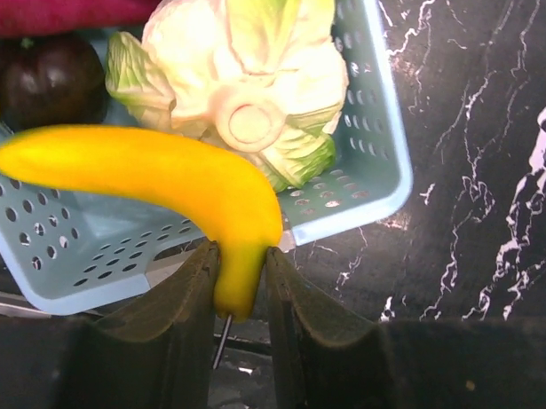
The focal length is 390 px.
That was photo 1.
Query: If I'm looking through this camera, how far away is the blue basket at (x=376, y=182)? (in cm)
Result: 20.9 centimetres.
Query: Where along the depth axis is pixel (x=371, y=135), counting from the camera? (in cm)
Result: 20.8 centimetres.
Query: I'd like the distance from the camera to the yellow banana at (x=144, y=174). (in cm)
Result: 16.7 centimetres.
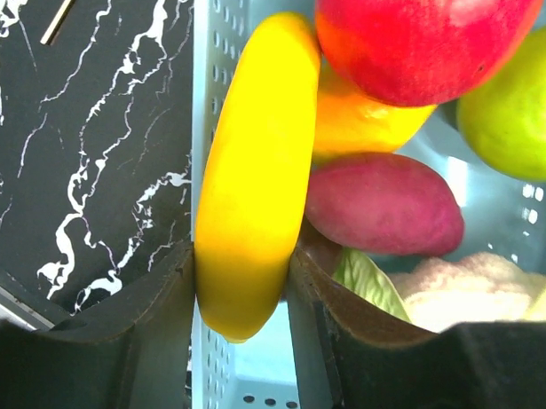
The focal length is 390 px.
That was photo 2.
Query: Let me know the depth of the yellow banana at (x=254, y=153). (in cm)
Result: 12.7 centimetres.
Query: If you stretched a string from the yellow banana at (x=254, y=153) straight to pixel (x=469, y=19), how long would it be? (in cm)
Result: 7.2 centimetres.
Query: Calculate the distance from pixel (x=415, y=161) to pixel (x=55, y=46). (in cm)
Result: 23.8 centimetres.
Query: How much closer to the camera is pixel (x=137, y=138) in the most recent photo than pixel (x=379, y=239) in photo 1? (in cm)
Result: 4.1 centimetres.
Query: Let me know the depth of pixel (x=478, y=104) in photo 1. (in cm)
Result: 27.3 centimetres.
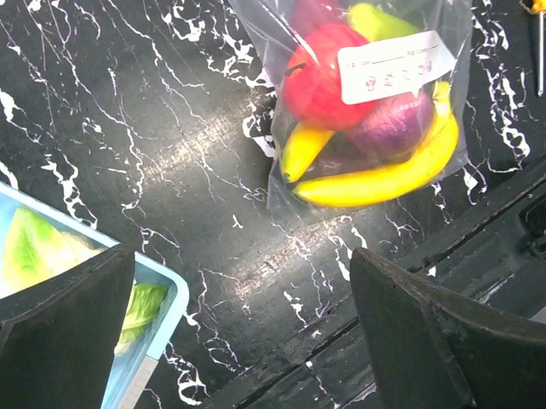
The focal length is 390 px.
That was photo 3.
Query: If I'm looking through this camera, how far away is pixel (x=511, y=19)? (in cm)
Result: 46.5 centimetres.
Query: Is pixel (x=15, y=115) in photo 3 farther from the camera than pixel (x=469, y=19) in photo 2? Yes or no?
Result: Yes.
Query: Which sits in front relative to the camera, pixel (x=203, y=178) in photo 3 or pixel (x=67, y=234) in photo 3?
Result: Pixel (x=67, y=234) in photo 3.
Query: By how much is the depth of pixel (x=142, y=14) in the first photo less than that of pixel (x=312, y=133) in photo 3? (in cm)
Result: 14.7 centimetres.
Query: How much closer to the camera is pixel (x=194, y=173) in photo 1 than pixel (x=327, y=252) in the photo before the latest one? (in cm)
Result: 6.2 centimetres.
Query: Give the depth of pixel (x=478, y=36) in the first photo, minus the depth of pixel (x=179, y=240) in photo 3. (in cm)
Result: -11.5 centimetres.
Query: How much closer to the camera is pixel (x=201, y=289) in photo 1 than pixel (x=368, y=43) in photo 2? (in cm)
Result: 2.2 centimetres.
